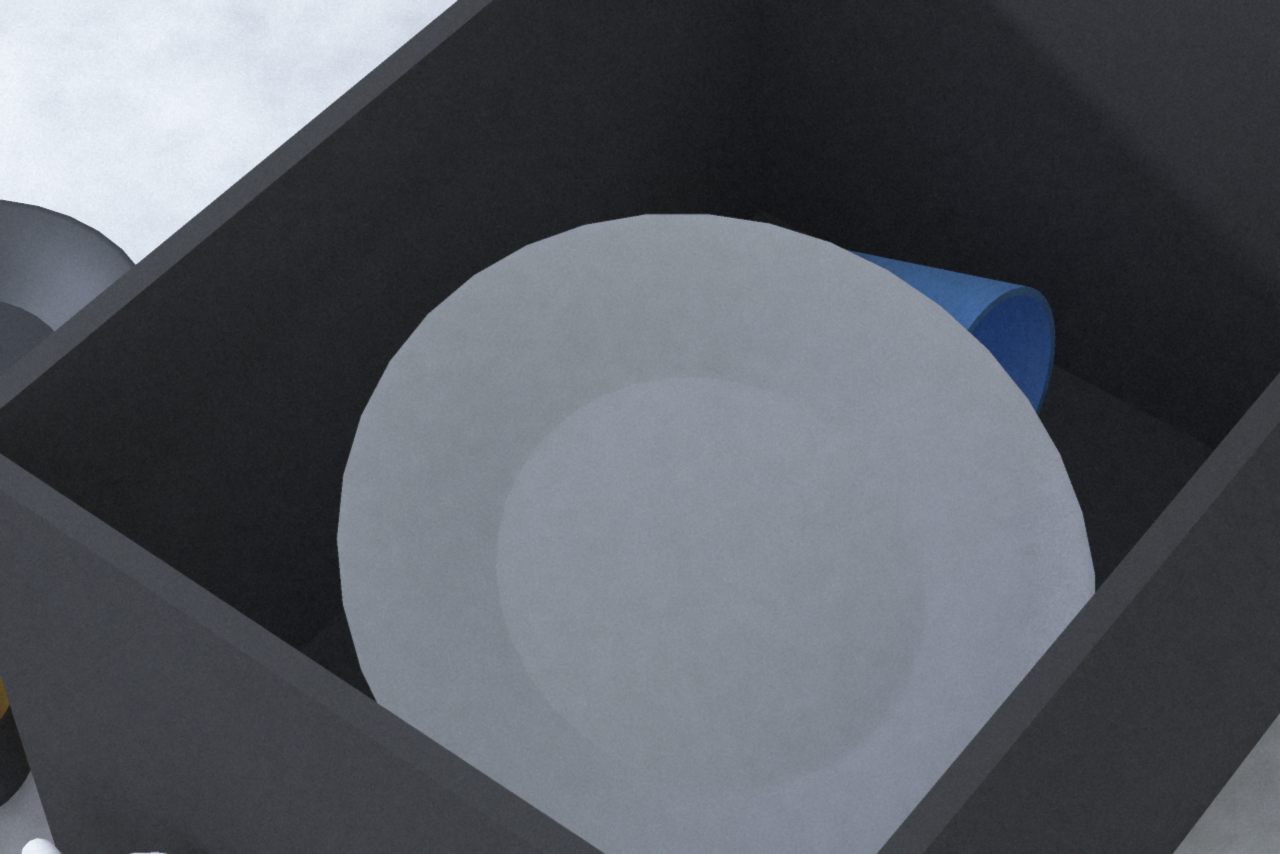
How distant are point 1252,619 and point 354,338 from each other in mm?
306

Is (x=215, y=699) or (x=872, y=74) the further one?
(x=872, y=74)

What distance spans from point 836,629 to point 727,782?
0.215 ft

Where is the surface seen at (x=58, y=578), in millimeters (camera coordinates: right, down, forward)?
(-164, 43, 802)

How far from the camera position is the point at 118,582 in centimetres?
77.5

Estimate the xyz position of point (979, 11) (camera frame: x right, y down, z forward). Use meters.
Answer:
(0.120, -0.147, 1.004)

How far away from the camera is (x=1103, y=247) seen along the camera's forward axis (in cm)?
104.0

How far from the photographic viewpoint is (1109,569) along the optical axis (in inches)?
40.79

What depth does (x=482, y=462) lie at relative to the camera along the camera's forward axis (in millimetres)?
911

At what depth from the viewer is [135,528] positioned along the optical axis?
893mm

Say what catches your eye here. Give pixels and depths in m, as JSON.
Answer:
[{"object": "plate", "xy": [703, 537], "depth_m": 0.921}]

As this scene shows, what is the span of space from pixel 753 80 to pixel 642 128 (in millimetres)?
74

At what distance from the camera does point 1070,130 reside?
3.321 feet

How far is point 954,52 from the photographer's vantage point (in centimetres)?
102.5

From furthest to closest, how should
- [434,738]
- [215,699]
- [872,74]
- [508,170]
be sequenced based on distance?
1. [872,74]
2. [508,170]
3. [434,738]
4. [215,699]

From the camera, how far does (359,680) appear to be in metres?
1.009

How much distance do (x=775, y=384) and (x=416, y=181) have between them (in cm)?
13.7

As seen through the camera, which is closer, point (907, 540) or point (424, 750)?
point (424, 750)
